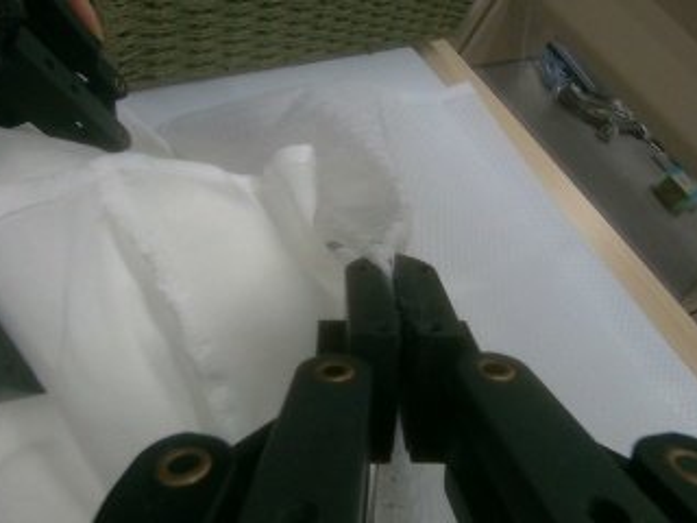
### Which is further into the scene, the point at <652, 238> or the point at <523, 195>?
the point at <652, 238>

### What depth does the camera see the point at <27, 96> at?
15.2 cm

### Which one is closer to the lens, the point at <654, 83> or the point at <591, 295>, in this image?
the point at <591, 295>

